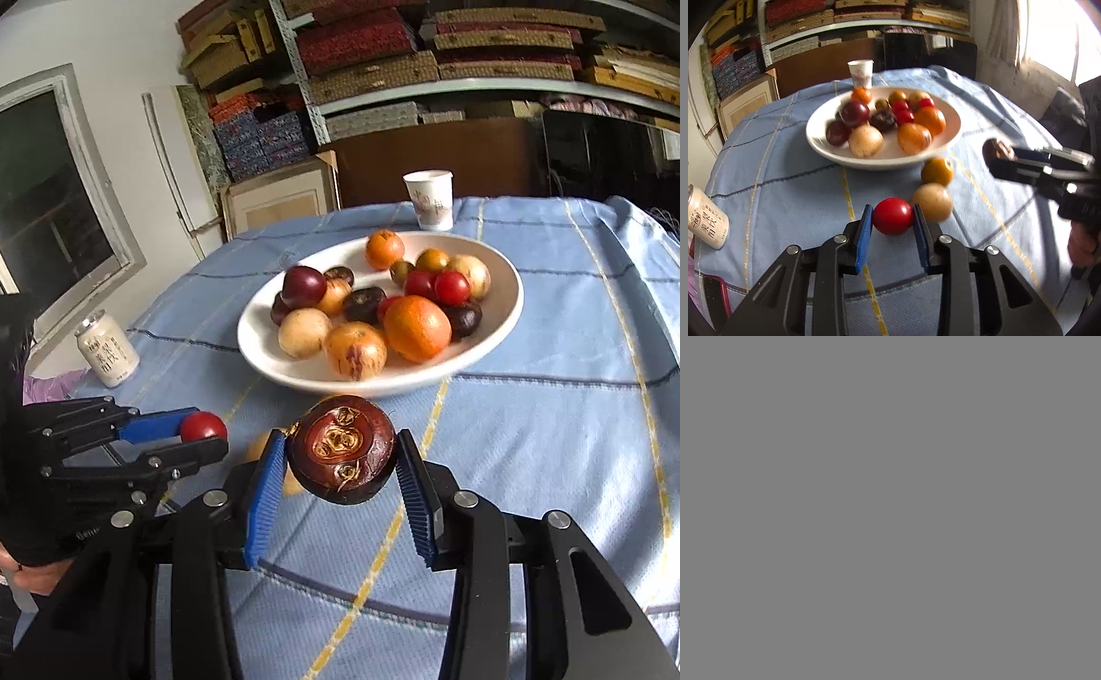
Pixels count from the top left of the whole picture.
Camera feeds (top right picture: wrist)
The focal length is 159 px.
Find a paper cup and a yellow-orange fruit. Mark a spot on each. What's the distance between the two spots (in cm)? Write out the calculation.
Paper cup: at (860, 73), depth ≈ 38.0 cm
Yellow-orange fruit: at (937, 171), depth ≈ 16.3 cm
Gap across the image ≈ 30.6 cm
Depth gap = 38.0 - 16.3 = 21.7 cm
Straight-line distance = sqrt(gap across the image^2 + depth gap^2) = sqrt(30.6^2 + 21.7^2) = 37.5 cm
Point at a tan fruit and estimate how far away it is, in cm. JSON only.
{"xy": [932, 202], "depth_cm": 14.0}
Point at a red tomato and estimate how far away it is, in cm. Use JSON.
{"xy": [893, 216], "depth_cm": 10.7}
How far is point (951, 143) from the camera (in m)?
0.18
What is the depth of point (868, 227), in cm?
9.8
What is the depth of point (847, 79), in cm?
49.3
